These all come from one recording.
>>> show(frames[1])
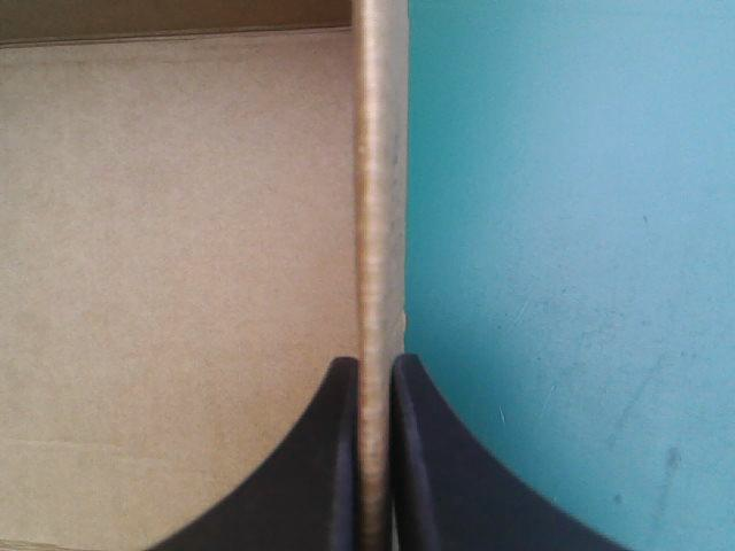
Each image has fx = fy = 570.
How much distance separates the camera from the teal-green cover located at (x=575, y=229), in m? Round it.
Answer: 0.39 m
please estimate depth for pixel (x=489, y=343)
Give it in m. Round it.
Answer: 0.38 m
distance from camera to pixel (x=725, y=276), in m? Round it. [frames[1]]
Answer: 0.35 m
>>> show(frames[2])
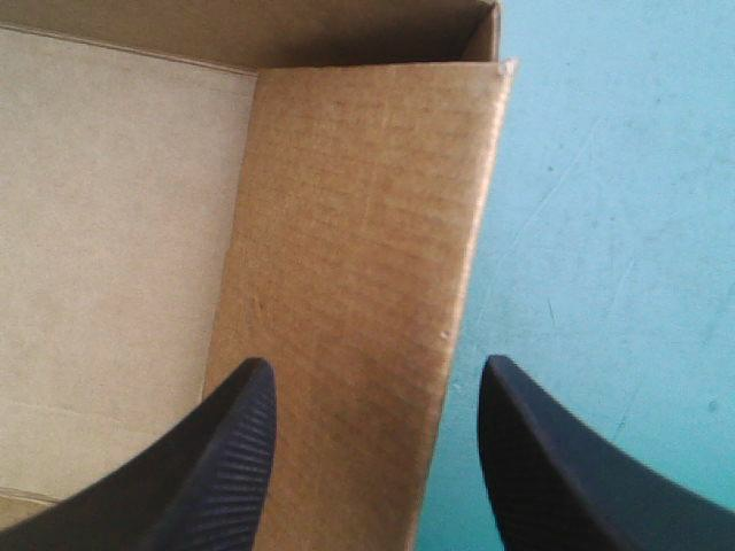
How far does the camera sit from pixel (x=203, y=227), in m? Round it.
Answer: 0.22 m
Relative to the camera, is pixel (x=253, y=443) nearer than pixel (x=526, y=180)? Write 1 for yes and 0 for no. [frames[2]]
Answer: 1
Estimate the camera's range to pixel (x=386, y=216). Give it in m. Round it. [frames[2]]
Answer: 0.13 m
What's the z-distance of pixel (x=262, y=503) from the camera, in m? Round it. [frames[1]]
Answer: 0.07 m
